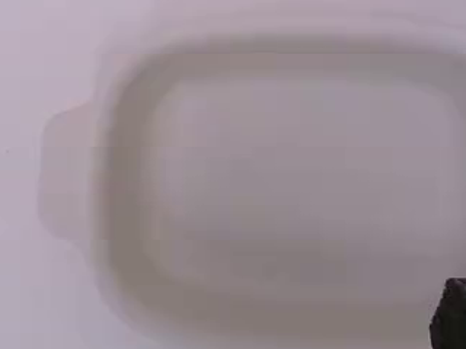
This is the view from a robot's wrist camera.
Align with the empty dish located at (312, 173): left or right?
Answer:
right
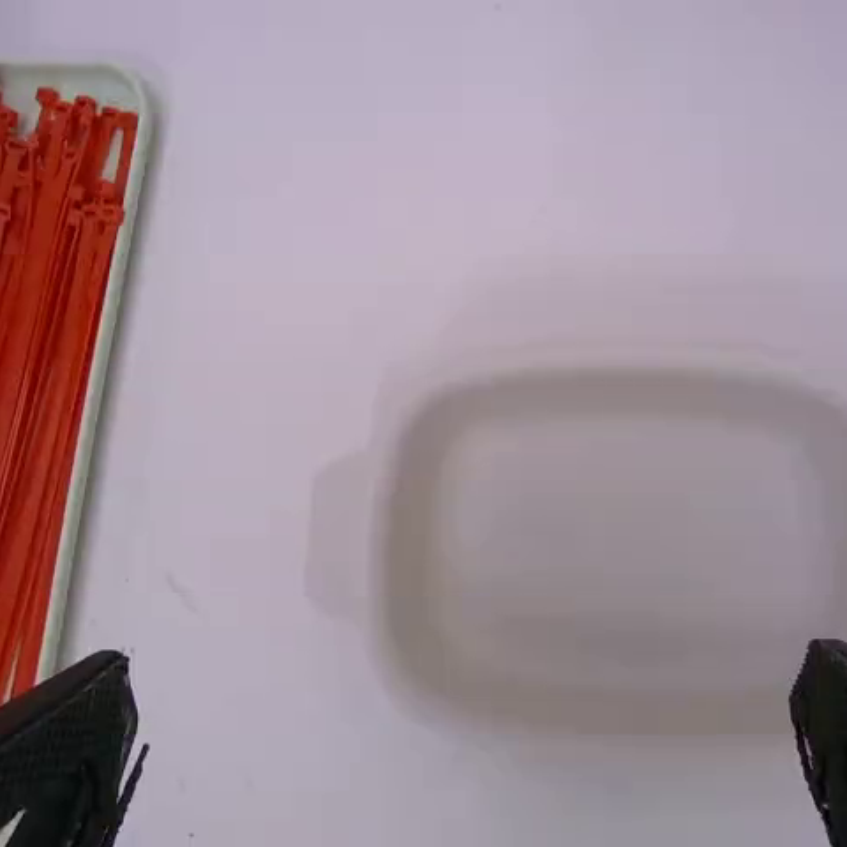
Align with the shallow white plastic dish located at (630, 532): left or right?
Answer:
right
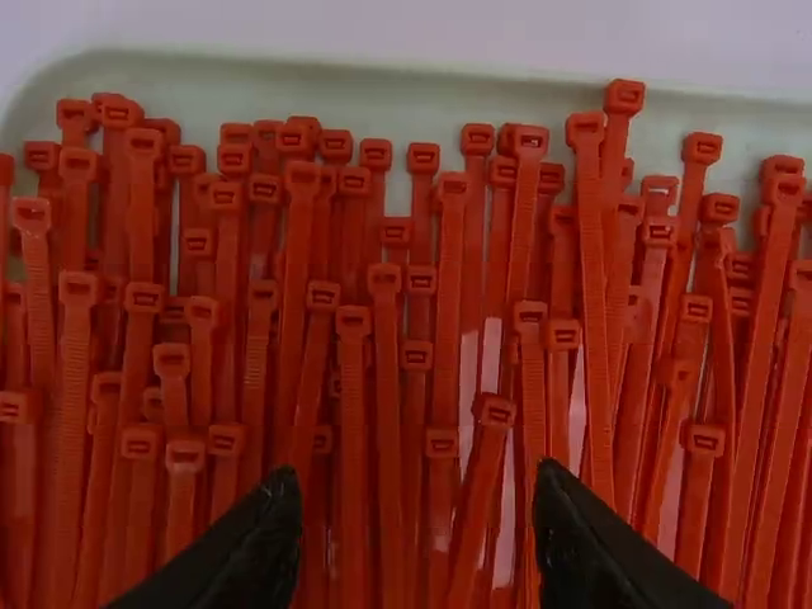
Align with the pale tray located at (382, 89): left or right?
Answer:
left
